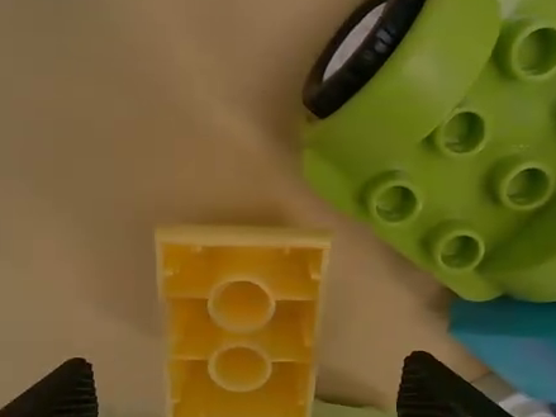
| which farther the yellow brick at (241, 330) vs the surface at (348, 112) | the yellow brick at (241, 330) |
| the surface at (527, 64) → the surface at (386, 349) length | 8.1 cm |
| camera depth of the surface at (139, 360) | 13.3 cm |
| range the surface at (298, 347) to the yellow brick at (241, 330) | 1.3 cm |
| closer to camera (the surface at (527, 64) vs the surface at (386, 349)) | the surface at (527, 64) |
| depth of the surface at (255, 328) | 10.1 cm |
| line length the surface at (255, 328) to the surface at (348, 112) | 4.8 cm |
| camera proximity the surface at (298, 347) vs the surface at (55, 385) | the surface at (55, 385) |
